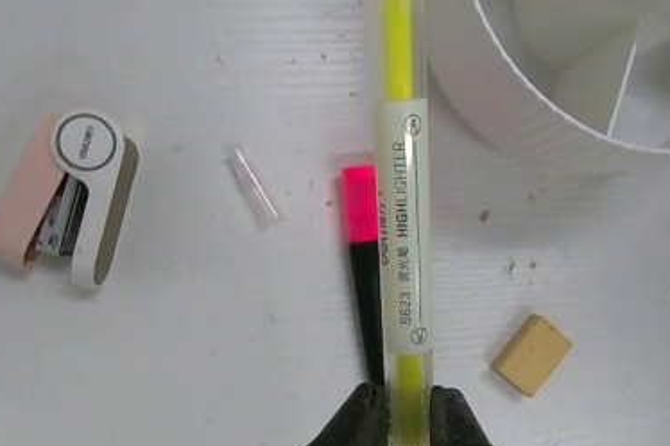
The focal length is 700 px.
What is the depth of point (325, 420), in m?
0.311
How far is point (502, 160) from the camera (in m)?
0.322
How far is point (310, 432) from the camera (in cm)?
31.0
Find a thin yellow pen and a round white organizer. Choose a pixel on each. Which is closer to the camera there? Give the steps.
Thin yellow pen: at (402, 153), depth ~ 13.3 cm
Round white organizer: at (481, 83), depth ~ 24.9 cm
Compare the depths: 13.3 < 24.9
Closer to the camera: thin yellow pen
